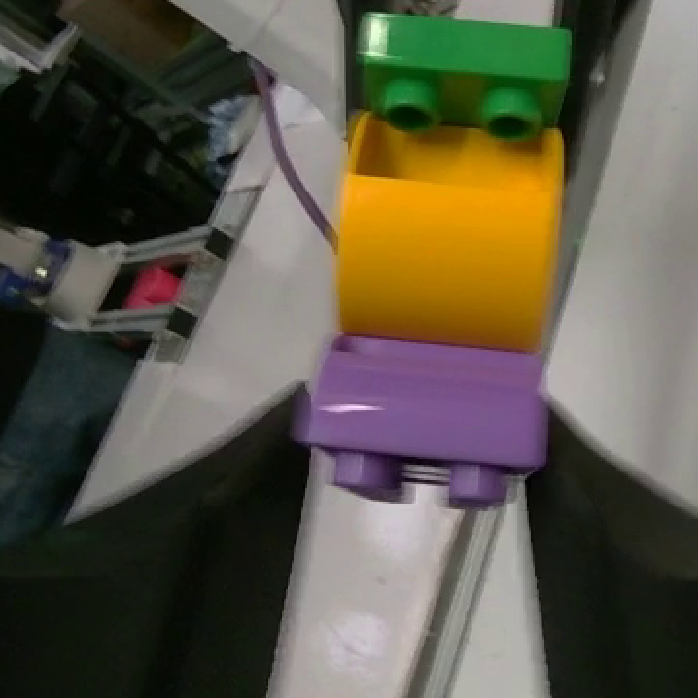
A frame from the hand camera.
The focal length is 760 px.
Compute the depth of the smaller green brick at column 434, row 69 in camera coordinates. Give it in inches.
4.5 inches
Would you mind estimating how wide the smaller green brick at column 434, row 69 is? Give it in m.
0.016 meters
